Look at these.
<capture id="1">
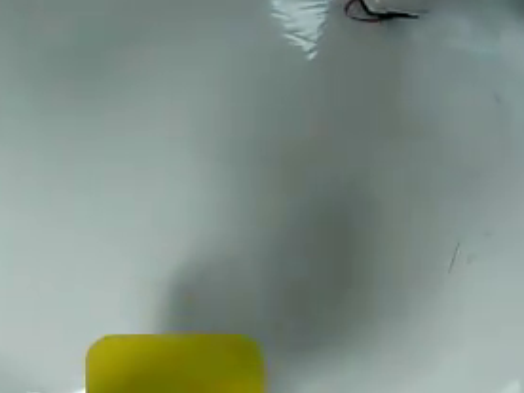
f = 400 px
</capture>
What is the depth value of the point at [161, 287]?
17.6 cm.

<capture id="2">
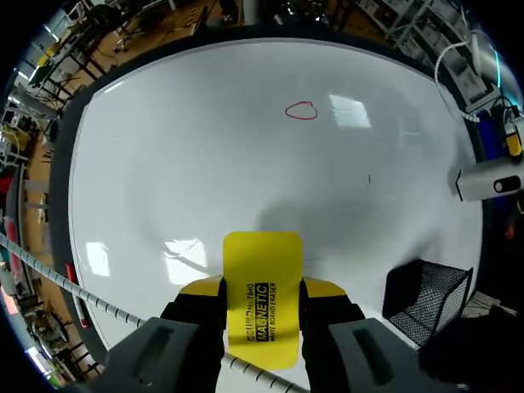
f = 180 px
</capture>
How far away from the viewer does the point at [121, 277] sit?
16.1 cm.

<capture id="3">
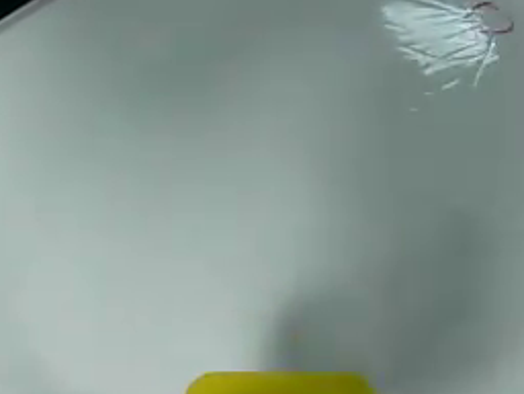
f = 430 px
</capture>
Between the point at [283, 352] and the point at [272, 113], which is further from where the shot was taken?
The point at [272, 113].

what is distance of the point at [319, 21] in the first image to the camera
23.5 cm.

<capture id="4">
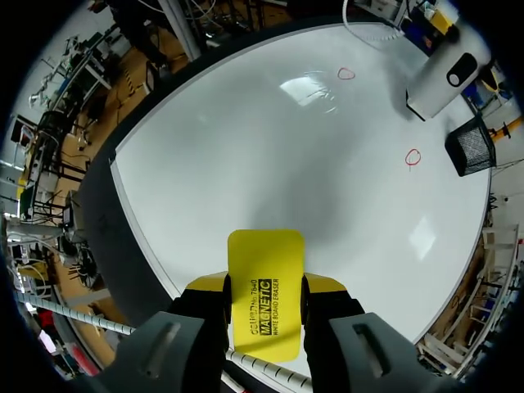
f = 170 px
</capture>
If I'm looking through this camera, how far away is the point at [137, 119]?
20.9 cm.

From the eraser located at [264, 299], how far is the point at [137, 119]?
31.4 cm.

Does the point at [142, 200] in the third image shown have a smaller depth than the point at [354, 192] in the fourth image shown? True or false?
False.

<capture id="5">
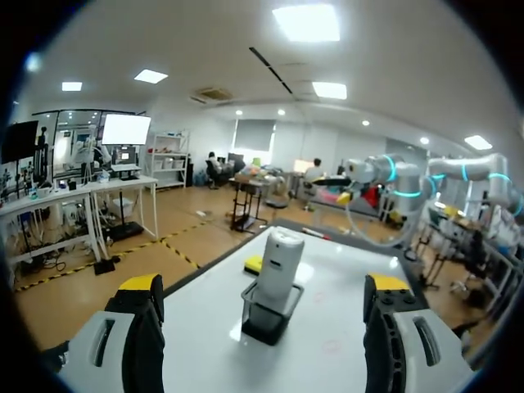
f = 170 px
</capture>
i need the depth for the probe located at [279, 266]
20.3 cm.

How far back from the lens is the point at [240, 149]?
536.6 cm.

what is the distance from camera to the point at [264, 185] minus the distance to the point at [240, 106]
-202.3 cm.

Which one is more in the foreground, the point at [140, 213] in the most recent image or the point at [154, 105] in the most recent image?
The point at [140, 213] in the most recent image.

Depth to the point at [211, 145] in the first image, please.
19.9 cm.

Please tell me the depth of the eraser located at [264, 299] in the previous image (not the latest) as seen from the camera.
9.1 cm.

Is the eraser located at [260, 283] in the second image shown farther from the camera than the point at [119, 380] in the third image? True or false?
False.

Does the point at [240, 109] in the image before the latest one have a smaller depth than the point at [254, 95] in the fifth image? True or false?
True.

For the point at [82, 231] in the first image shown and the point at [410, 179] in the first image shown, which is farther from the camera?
The point at [410, 179] in the first image shown.

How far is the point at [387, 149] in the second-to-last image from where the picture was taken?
17.5 cm.

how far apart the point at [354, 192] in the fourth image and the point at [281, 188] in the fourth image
8.1 cm.

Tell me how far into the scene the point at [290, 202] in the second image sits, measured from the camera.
17.4 cm.

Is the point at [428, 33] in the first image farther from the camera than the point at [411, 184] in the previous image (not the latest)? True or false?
True.

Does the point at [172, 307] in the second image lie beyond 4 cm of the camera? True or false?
True.

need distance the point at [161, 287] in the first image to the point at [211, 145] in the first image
7.4 cm.

